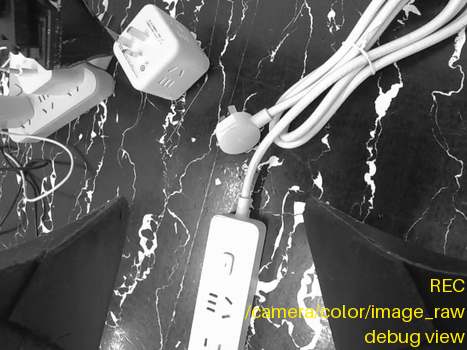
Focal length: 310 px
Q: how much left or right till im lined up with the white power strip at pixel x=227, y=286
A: Right 0.3 inches.
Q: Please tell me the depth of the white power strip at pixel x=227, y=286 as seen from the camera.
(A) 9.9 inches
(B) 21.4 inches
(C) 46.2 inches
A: A
